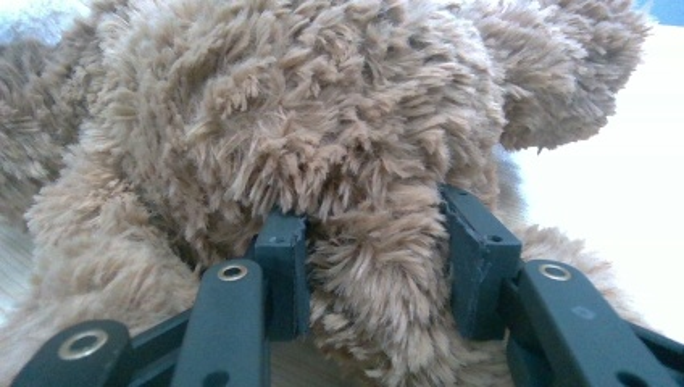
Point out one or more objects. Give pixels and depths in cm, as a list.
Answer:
- teddy bear (379, 260): 8.2 cm

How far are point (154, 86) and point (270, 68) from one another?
3.4 cm

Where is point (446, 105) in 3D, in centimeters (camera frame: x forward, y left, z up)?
(9.0, -2.7, 2.2)

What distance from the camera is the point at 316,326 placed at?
8.3 cm

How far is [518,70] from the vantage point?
0.412ft

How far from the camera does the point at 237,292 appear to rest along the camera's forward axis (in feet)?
0.205

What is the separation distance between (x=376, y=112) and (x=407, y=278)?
0.040 metres

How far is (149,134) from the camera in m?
0.096

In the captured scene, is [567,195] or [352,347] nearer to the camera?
[352,347]

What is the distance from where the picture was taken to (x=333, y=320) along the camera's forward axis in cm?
8.1

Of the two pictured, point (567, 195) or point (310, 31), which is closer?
point (310, 31)

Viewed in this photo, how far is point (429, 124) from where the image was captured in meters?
0.087

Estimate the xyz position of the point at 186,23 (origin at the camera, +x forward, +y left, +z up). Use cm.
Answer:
(9.3, 4.1, 4.5)

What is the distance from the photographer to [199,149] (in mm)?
90

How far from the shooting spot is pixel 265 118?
0.283ft

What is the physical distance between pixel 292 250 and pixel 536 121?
4.81 inches
